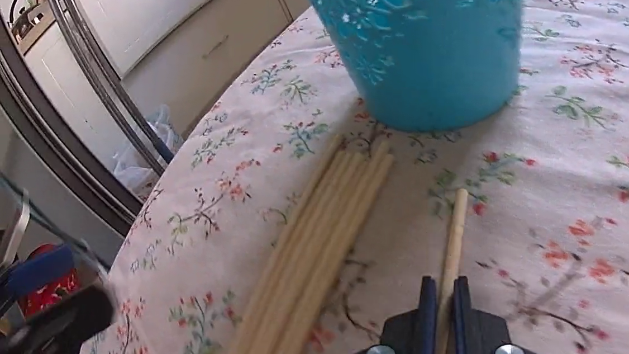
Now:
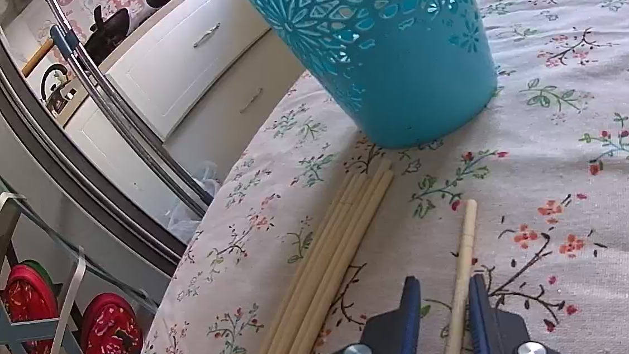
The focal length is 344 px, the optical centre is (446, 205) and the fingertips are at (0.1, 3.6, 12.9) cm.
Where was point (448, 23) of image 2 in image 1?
[503, 13]
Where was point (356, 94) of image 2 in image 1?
[381, 66]
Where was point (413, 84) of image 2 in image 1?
[449, 69]
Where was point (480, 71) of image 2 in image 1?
[510, 68]
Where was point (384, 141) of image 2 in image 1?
[395, 122]
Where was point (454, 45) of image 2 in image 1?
[501, 36]
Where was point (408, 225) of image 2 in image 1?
[424, 224]
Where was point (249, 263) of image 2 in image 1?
[222, 240]
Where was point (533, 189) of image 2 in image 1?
[563, 206]
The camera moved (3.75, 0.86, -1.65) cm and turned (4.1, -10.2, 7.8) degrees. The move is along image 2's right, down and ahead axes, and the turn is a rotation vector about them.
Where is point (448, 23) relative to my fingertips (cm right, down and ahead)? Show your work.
Match in image 1: (503, 13)
Lens distortion: large, but it has little effect on this depth
Corrected for the turn = (503, 13) rotated by (-4.1, 10.2, -7.8) degrees = (539, 27)
Shift in x = 539 - 448 = 91 px
Pixels from centre = 539 - 446 = 93 px
Depth = (focal length * move right - pixels from centre * move ahead) / shift = (344 * 3.75 - 93 * (-1.65)) / 91 = (1290 - (-153.45)) / 91 = 1443.45 / 91 = 15.9 cm
Right of the camera ≈ 0.1 cm
Down from the camera ≈ -9.3 cm
Offset = (right, down, depth) - fingertips = (0.1, -9.3, 15.9) - (0.1, 3.6, 12.9) = (0.0, -12.9, 3.0) cm
Between the fingers? no
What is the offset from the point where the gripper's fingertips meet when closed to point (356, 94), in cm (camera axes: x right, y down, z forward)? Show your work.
Match in image 1: (381, 66)
Lens distortion: small
Corrected for the turn = (381, 66) rotated by (-4.1, 10.2, -7.8) degrees = (428, 102)
Shift in x = 428 - 356 = 72 px
Pixels from centre = 428 - 446 = -18 px
Depth = (focal length * move right - pixels from centre * move ahead) / shift = (344 * 3.75 - (-18) * (-1.65)) / 72 = (1290 - 29.7) / 72 = 1260.3 / 72 = 17.5 cm
Right of the camera ≈ -4.8 cm
Down from the camera ≈ -6.0 cm
Offset = (right, down, depth) - fingertips = (-4.8, -6.0, 17.5) - (0.1, 3.6, 12.9) = (-4.9, -9.6, 4.6) cm
Between the fingers? no
